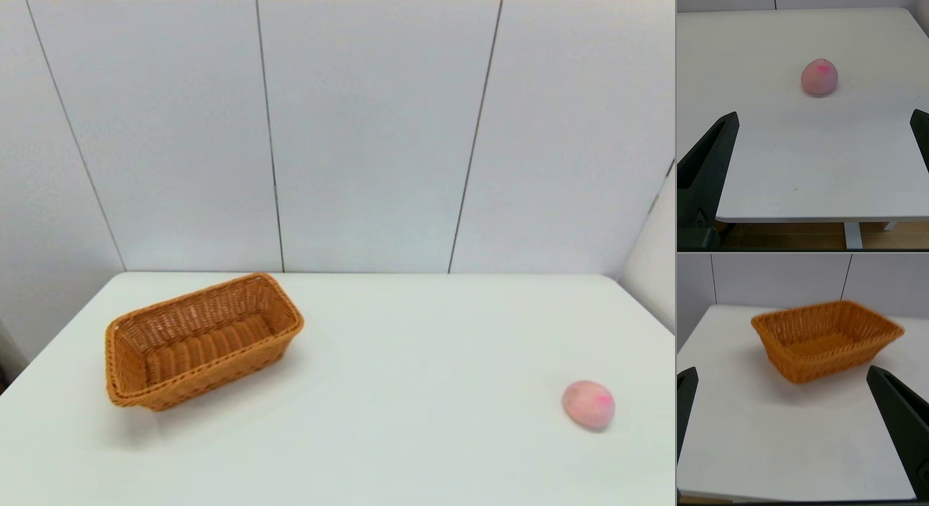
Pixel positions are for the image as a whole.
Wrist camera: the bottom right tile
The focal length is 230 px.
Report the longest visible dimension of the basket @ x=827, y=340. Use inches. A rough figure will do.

11

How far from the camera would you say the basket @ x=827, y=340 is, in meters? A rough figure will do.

0.60

